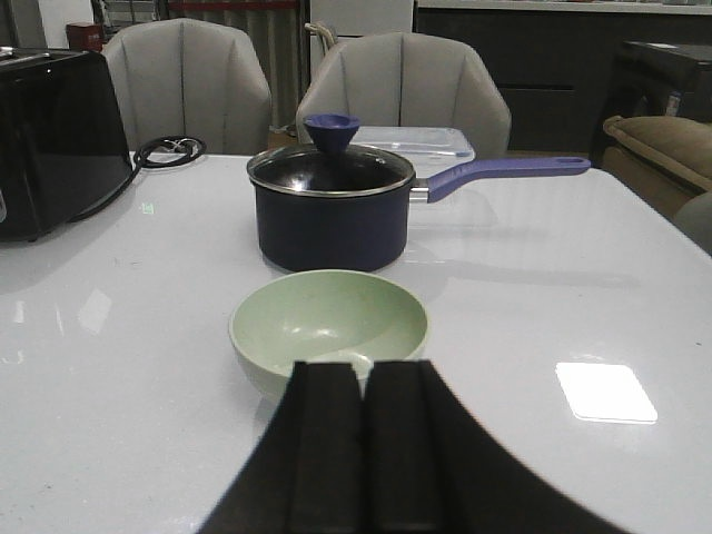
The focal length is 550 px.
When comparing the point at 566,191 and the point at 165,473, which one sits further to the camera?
the point at 566,191

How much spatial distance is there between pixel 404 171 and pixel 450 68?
851 mm

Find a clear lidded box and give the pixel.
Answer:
(403,138)

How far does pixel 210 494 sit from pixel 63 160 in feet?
1.500

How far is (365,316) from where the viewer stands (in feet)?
1.417

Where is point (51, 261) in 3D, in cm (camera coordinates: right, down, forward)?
(-30.5, 0.8, 56.1)

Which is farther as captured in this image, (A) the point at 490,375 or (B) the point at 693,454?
(A) the point at 490,375

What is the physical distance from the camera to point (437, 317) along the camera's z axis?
486mm

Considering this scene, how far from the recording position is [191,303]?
19.61 inches

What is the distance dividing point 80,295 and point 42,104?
0.730 ft

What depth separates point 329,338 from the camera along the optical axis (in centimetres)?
43.7

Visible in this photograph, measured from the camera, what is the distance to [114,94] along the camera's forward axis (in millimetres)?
719

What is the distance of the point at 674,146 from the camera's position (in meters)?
1.378

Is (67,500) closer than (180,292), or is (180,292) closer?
(67,500)

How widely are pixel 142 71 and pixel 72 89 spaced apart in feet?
3.171

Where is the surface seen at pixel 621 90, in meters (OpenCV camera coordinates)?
(1.012, -0.615, 2.081)

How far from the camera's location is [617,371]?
422mm

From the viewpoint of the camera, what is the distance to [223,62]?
4.945 ft
